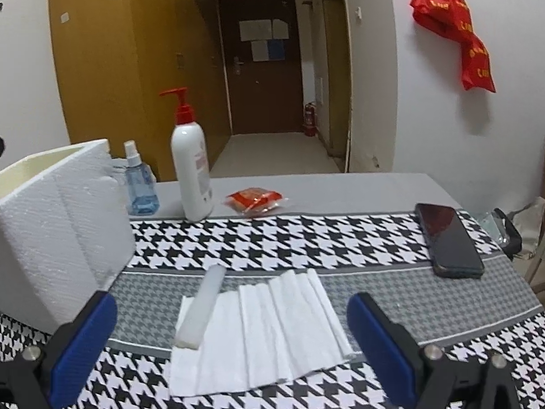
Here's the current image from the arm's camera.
Suppose a depth sensor read the black phone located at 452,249 as exactly as far away as the blue spray bottle located at 139,176, and the reading for the blue spray bottle located at 139,176 was accurate. Was the reading for the black phone too low or too high?
(A) too high (B) too low
=> A
For a viewer looking at a mirror reflection of this photo, which item sits on the right-hand side, the black phone or the blue spray bottle located at 139,176?
(A) the blue spray bottle (B) the black phone
=> A
Splitting the image down the middle and listing items per half, on which half's list, right or left, does the black phone not appear?
(A) right (B) left
=> B
A person stands in front of the camera, facing it. Which of their hands, left or right, is farther from the blue spray bottle located at 139,176?
(A) left (B) right
=> A
Does the right side of the frame lie nearer to the foam box located at 43,233 than the left side does?
(A) yes (B) no
=> B
Cropping in from just one edge, from which edge, top or bottom, would the black phone survive longer than the blue spray bottle located at 139,176?
(A) top (B) bottom
=> A
